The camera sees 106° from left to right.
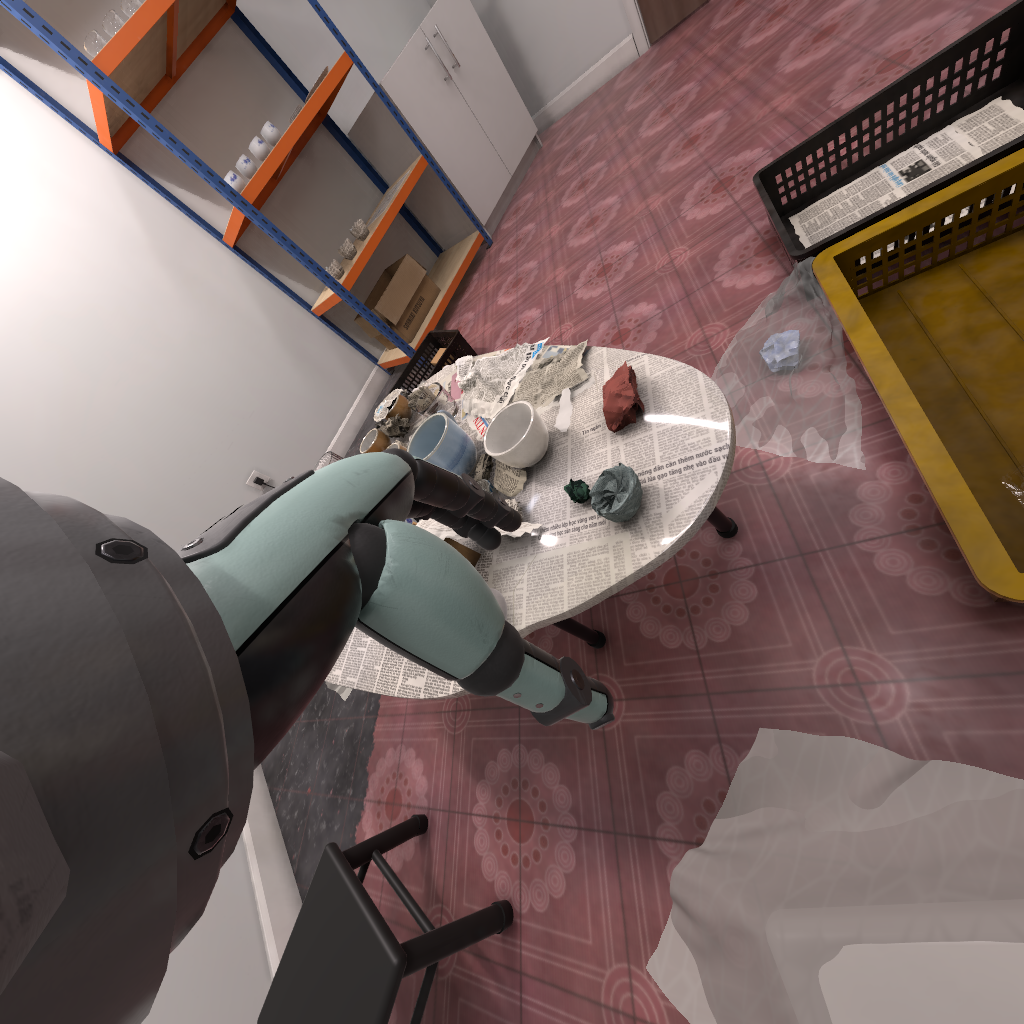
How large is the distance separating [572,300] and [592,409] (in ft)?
3.69

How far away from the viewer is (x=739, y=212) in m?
1.07

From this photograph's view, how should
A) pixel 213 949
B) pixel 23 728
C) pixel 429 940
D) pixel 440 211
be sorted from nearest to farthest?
1. pixel 23 728
2. pixel 429 940
3. pixel 213 949
4. pixel 440 211

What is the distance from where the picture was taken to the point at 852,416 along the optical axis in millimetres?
680

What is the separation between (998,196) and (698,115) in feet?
4.23

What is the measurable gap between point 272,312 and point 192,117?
772mm

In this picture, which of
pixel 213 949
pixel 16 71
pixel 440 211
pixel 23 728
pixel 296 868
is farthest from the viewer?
pixel 440 211

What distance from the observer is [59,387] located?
1.52 metres

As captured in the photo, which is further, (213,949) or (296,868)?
(296,868)

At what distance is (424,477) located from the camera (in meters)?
0.12

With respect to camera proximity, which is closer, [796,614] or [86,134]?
[796,614]

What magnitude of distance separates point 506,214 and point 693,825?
289.4cm

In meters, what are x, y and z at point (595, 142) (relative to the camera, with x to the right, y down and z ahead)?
(0.425, -1.880, 1.927)

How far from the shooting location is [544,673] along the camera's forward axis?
9.8 cm

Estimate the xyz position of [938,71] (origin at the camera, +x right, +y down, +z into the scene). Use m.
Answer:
(0.841, -0.869, 0.747)

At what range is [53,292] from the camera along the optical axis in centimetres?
147.7

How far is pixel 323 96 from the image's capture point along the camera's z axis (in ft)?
5.20

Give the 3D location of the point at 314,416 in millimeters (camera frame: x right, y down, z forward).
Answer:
(-1126, -545, 2160)

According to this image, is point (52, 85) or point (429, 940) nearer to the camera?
point (429, 940)

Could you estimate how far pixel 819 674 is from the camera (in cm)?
56.3

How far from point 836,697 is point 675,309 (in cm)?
99.0

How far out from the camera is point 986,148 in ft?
2.38

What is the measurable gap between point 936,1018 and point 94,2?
3.30 meters
